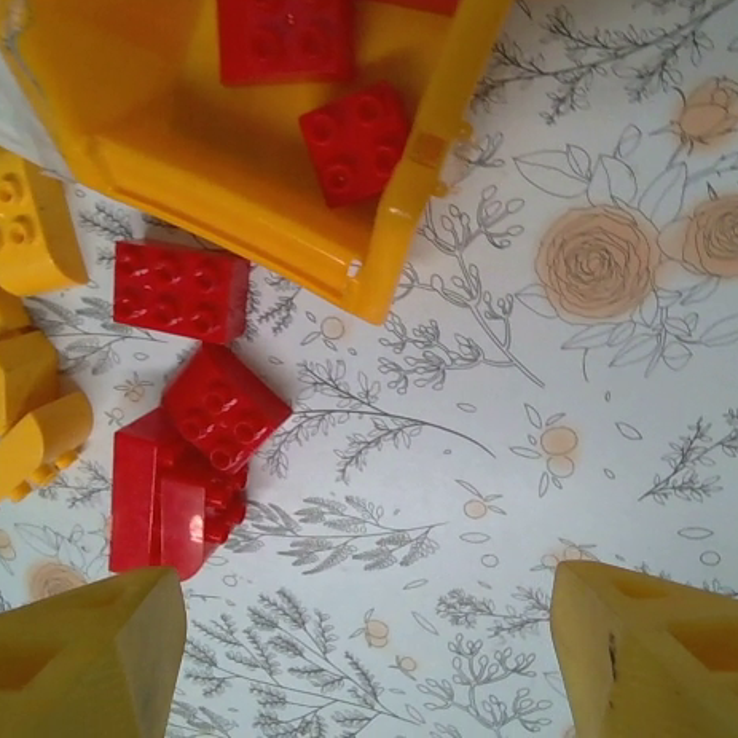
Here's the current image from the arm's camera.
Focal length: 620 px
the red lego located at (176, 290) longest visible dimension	5 centimetres.
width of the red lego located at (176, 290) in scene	3 centimetres.
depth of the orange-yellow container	19 centimetres.
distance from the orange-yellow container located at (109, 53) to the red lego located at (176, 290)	8 centimetres.
